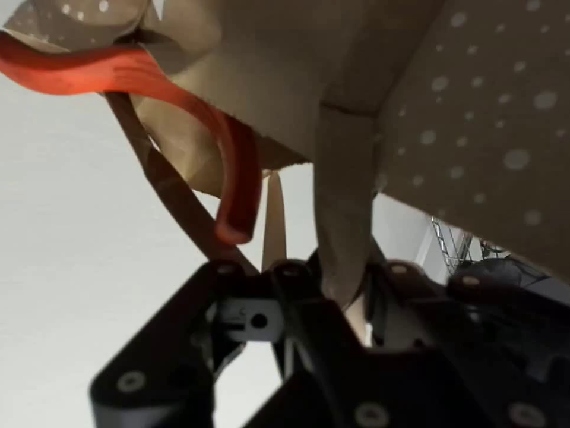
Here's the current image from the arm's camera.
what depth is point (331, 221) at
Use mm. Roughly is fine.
~145 mm
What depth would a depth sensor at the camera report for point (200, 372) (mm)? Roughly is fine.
~89 mm
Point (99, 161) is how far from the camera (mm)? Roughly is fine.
~491 mm
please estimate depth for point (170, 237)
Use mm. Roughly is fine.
~573 mm
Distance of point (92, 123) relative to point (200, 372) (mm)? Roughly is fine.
~460 mm
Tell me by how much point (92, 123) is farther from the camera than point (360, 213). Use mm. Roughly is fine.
~339 mm
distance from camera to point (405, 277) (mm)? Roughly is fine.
~127 mm
